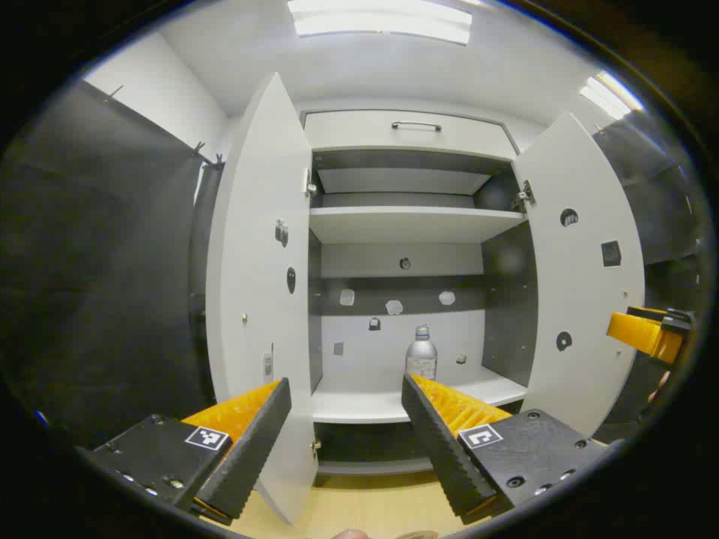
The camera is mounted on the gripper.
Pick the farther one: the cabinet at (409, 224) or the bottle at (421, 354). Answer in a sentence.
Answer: Of the cabinet at (409, 224) and the bottle at (421, 354), the camera is farther from the cabinet.
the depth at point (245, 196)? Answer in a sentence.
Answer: Along the camera's viewing axis, point (245, 196) is 172 millimeters out.
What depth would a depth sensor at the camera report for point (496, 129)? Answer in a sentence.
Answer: The camera depth at point (496, 129) is 440 millimeters.
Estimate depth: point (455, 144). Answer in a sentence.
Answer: In camera coordinates, point (455, 144) has a depth of 433 millimeters.
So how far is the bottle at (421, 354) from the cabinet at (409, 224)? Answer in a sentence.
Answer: A string stretched from the bottle at (421, 354) to the cabinet at (409, 224) would measure 308 millimeters.
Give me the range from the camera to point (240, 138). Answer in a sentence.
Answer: The z-distance from the camera to point (240, 138) is 156 millimeters.
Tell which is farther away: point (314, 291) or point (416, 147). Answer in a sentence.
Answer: Between point (314, 291) and point (416, 147), the greater distance from the camera belongs to point (314, 291).
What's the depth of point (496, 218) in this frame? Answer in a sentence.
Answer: The depth of point (496, 218) is 453 millimeters.
